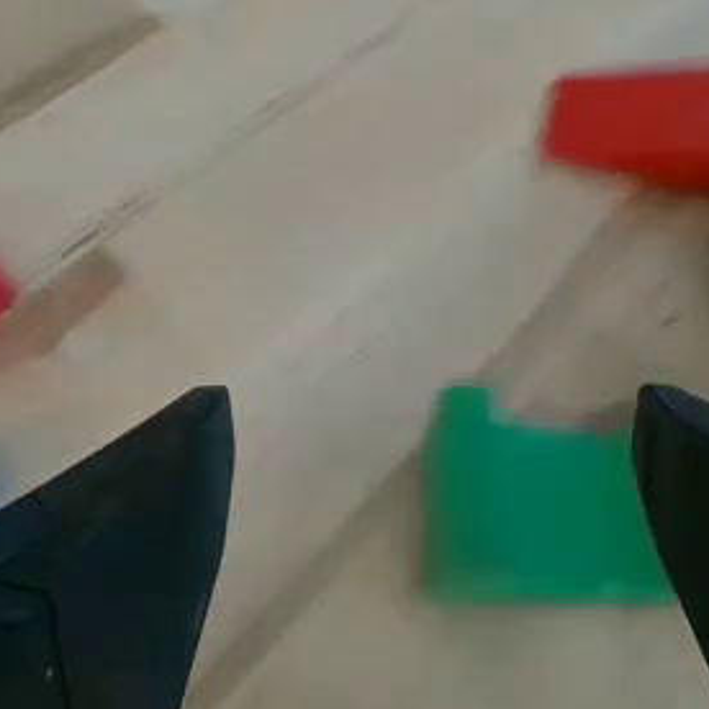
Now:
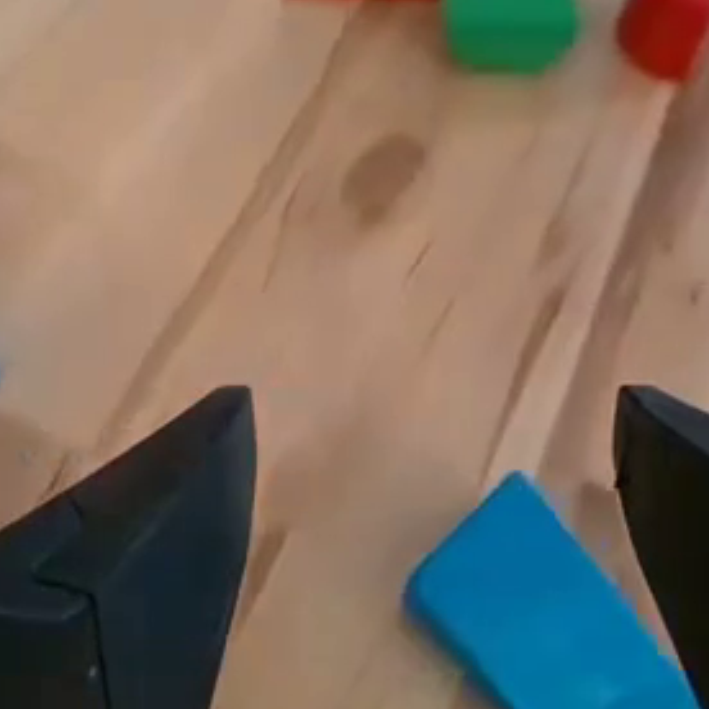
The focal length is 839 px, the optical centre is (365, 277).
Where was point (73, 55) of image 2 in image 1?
[255, 172]
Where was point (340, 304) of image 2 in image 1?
[505, 648]
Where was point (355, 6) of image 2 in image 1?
[623, 195]
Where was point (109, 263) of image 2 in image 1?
hidden
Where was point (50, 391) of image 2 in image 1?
hidden
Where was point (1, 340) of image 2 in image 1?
hidden
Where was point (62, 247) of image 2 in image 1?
hidden
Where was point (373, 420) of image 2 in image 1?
out of view
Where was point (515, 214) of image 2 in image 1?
out of view
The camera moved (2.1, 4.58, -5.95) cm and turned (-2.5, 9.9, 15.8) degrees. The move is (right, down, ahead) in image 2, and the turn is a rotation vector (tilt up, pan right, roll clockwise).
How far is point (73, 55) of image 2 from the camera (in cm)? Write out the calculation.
In image 1: (255, 172)
Lens distortion: small
Without the rotation = (255, 172) rotated by (2.5, -9.9, -15.8) degrees = (72, 186)
Disparity in y = 186 - 55 = 131 px
Pixels from centre = 186 - 277 = -91 px
Depth = (focal length × move down - pixels from centre × move ahead) / disparity = (839 × 4.58 - (-91) × (-5.95)) / 131 = (3842.62 - 541.45) / 131 = 3301.17 / 131 = 25.2 cm
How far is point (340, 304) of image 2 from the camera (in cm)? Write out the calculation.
In image 1: (505, 648)
Lens distortion: small
Without the rotation = (505, 648) rotated by (2.5, -9.9, -15.8) degrees = (446, 567)
Disparity in y = 567 - 304 = 263 px
Pixels from centre = 567 - 277 = 290 px
Depth = (focal length × move down - pixels from centre × move ahead) / disparity = (839 × 4.58 - 290 × (-5.95)) / 263 = (3842.62 - (-1725.5)) / 263 = 5568.12 / 263 = 21.2 cm
